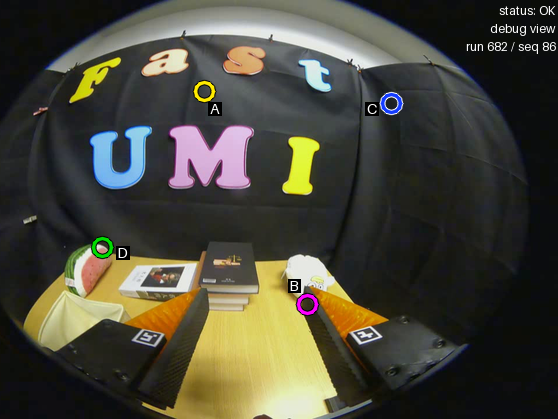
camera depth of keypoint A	621mm
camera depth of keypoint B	124mm
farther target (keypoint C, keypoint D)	Keypoint C
